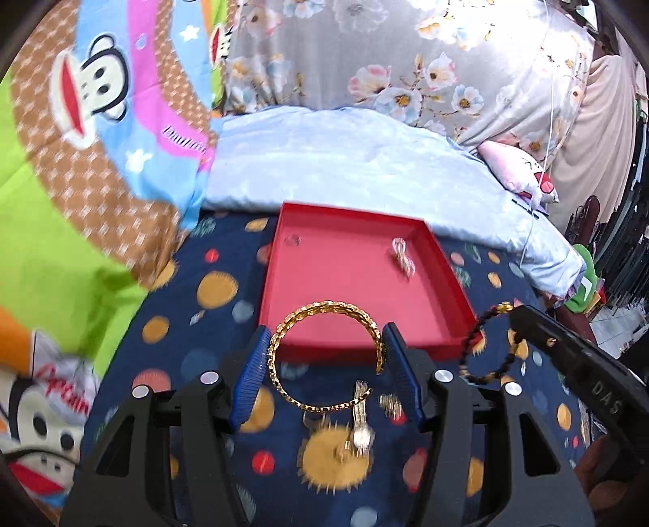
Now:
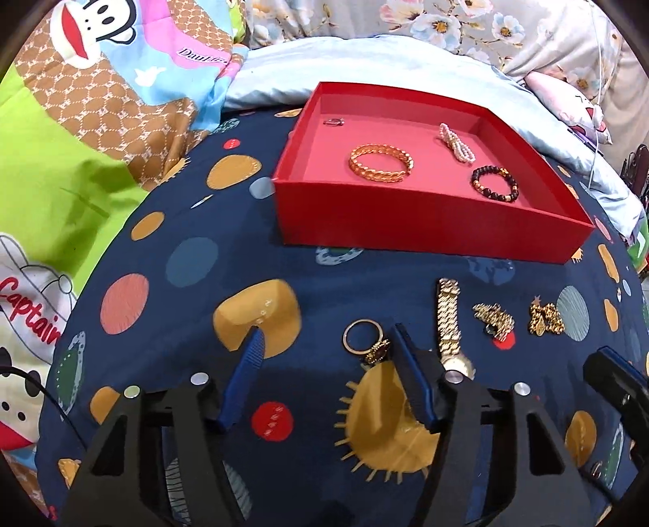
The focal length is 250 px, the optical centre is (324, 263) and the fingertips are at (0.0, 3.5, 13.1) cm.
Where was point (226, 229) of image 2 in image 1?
[219, 346]
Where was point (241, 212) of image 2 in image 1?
[228, 333]
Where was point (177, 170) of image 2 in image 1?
[168, 276]
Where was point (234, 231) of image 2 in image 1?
[225, 348]
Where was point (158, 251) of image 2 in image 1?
[171, 357]
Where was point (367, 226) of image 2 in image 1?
[311, 357]
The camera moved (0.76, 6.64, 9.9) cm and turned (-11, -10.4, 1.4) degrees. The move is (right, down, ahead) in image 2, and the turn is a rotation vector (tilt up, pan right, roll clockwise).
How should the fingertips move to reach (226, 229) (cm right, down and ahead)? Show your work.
Same point in image 1: (219, 346)
Lens distortion: too large to triangulate
Depth ≈ 17.1 cm
Right of the camera ≈ -7.2 cm
Down from the camera ≈ -2.5 cm
Offset = (right, down, depth) - fingertips = (-7.2, -2.5, 17.1) - (0.0, 3.5, 13.1) = (-7.2, -6.0, 4.0) cm
If I closed now, would that point be between the fingertips? no
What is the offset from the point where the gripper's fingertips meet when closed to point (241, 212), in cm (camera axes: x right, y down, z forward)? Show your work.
Same point in image 1: (228, 333)
Lens distortion: too large to triangulate
Depth ≈ 18.1 cm
Right of the camera ≈ -6.4 cm
Down from the camera ≈ -3.9 cm
Offset = (right, down, depth) - fingertips = (-6.4, -3.9, 18.1) - (0.0, 3.5, 13.1) = (-6.4, -7.4, 5.0) cm
If I closed now, would that point be between the fingertips? no
